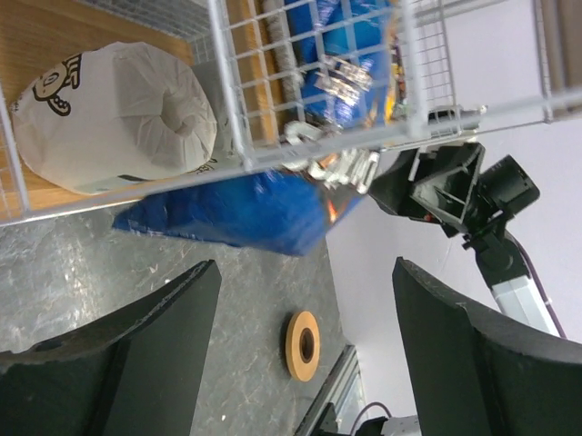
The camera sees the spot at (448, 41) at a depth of 29.7 in.
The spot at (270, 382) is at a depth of 24.5 in.
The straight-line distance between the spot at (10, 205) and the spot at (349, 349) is 33.3 in.
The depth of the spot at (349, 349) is 38.9 in.
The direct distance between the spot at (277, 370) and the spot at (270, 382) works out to 1.2 in.
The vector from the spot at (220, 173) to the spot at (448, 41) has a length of 29.2 in.
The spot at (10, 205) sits 11.9 in from the camera.
